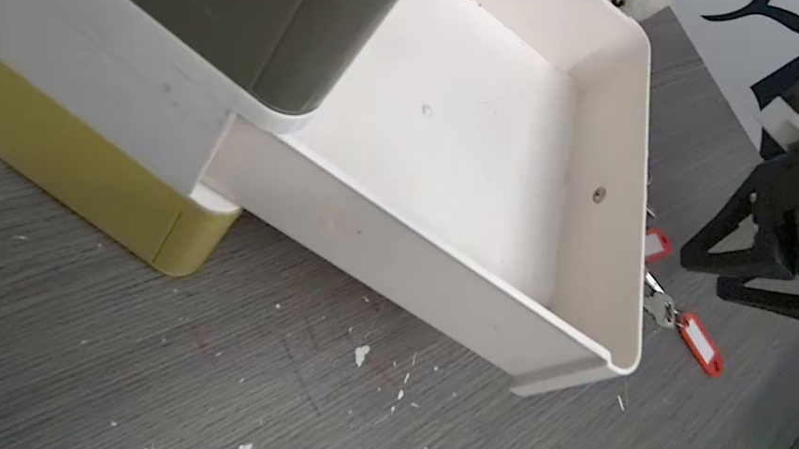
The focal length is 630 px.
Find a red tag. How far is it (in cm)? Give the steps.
Location: (693, 333)
Edge pixels: (681, 314), (719, 375)
Size in pixels = sqrt((719 - 681)^2 + (375 - 314)^2) = 72 px
Actual size: about 5.4 cm
Distance from the camera = focal length * actual size / size in pixels = 630 * 5.4 / 72 = 47.2 cm
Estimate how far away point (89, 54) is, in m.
0.195
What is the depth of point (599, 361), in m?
0.240
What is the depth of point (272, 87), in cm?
17.7
